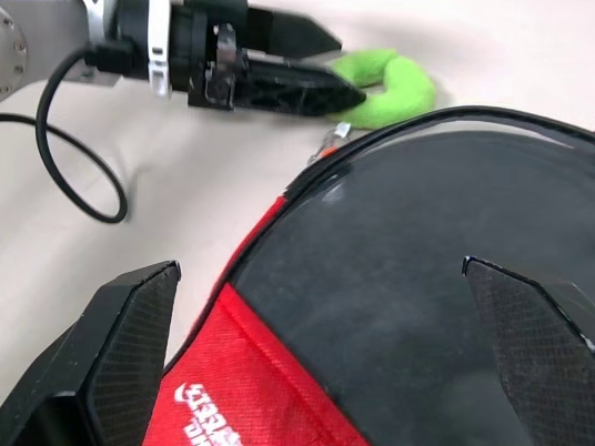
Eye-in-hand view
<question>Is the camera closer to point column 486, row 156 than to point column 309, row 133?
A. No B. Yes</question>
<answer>B</answer>
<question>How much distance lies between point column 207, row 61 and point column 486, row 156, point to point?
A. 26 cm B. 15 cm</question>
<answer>B</answer>
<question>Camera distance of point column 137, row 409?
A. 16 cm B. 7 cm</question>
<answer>B</answer>
